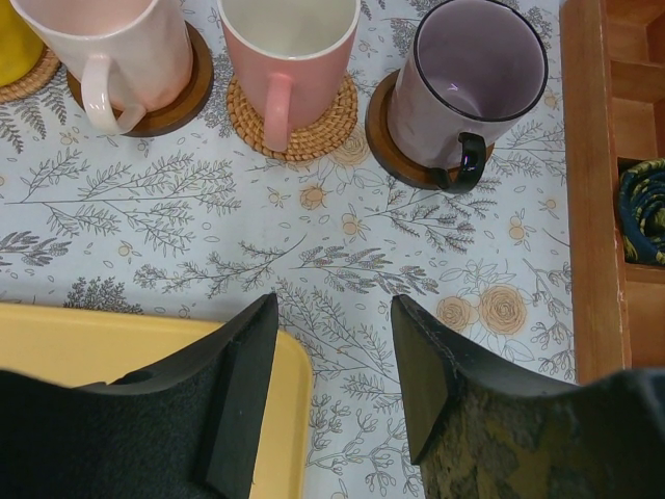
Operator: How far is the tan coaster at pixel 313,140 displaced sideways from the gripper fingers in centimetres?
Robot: 1.8 cm to the left
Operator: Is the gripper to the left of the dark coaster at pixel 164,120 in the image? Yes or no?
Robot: no
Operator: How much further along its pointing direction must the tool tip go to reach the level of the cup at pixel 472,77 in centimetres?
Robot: 22.1 cm
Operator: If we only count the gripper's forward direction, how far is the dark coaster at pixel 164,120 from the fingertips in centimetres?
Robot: 19.4 cm
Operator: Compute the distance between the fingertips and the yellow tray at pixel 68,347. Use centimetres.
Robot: 22.9 cm
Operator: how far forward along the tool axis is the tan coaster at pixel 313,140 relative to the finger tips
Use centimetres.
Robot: 19.5 cm
